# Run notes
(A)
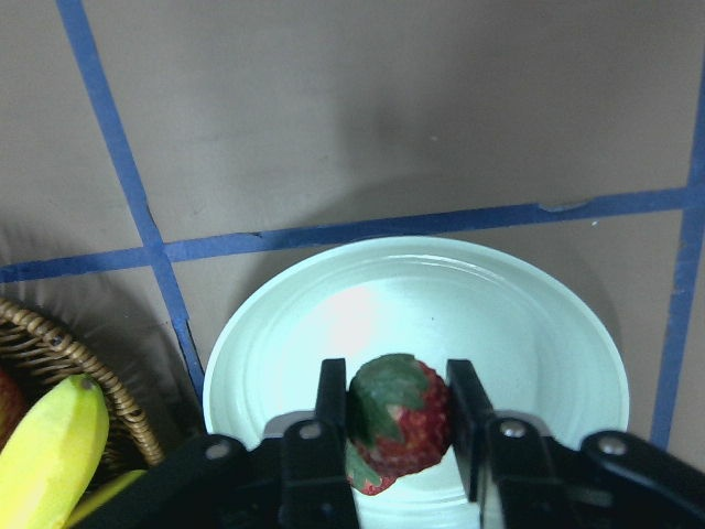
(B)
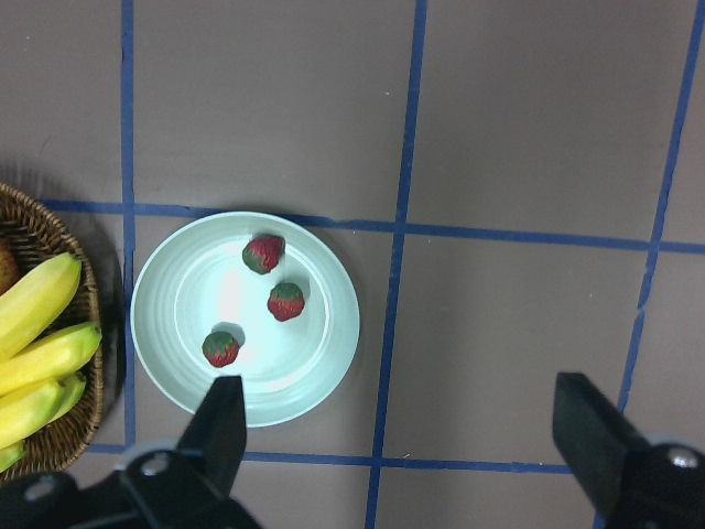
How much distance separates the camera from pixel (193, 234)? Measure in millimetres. Somewhere near 435 mm.
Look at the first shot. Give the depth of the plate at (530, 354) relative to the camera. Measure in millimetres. 242 mm.
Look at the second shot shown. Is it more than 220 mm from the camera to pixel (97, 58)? yes
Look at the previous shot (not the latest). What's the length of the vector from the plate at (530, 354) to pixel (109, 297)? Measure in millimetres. Looks like 205 mm.
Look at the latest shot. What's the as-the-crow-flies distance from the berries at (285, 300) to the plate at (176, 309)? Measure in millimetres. It's about 103 mm.
